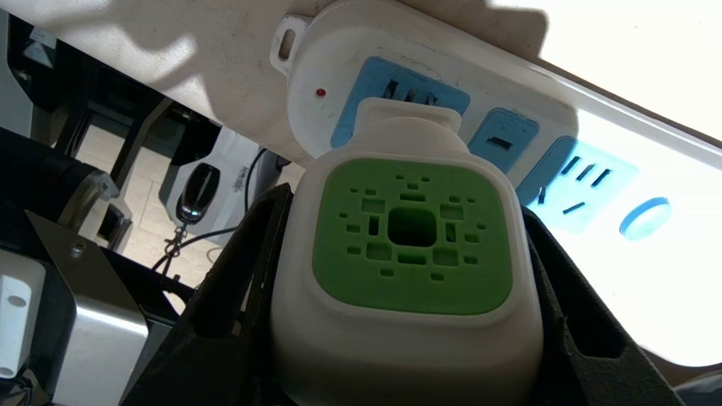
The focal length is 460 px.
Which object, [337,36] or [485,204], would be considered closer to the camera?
[485,204]

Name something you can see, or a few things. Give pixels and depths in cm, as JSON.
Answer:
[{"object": "strip", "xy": [324, 60], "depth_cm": 16.0}]

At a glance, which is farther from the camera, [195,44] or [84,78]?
[84,78]

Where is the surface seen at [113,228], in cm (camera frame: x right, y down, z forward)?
(-33.4, 3.5, 61.8)

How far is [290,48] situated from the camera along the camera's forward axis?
0.162m

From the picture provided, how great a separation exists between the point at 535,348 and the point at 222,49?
0.141 metres

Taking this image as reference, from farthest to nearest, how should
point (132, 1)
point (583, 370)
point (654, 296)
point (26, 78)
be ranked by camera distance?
point (26, 78) → point (654, 296) → point (132, 1) → point (583, 370)

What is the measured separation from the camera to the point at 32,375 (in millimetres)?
387

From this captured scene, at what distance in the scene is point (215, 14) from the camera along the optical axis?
0.157m

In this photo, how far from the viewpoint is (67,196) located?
1.291ft

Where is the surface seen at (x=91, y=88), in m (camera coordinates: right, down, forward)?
(-0.405, -0.172, 0.699)

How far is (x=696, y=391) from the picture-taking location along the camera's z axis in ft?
3.581

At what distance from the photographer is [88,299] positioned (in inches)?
12.61

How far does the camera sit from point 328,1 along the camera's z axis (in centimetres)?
15.3

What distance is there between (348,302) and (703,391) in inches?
53.29

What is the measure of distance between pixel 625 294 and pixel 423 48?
0.547ft

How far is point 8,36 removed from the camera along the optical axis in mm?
657

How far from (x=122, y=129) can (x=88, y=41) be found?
0.637 meters
